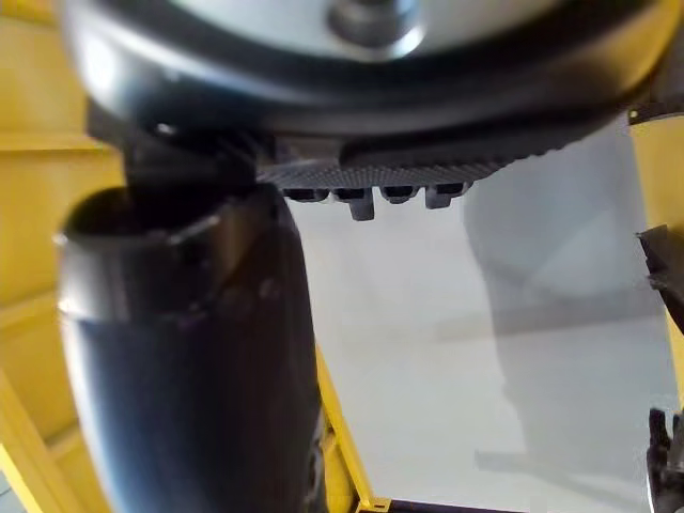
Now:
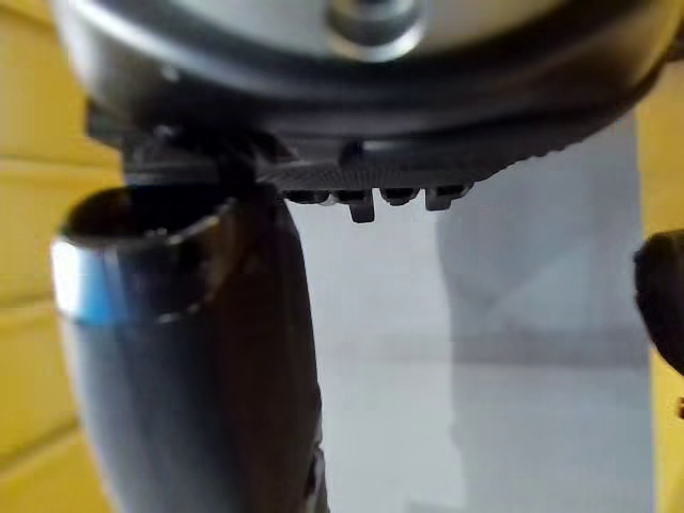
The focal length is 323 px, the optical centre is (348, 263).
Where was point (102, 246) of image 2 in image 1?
on the gripper
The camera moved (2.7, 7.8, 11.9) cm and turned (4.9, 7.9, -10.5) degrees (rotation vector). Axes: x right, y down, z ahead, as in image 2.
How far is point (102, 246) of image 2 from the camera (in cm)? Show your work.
In image 1: it moves with the camera, so can't triangulate
Estimated depth ≈ 4.5 cm
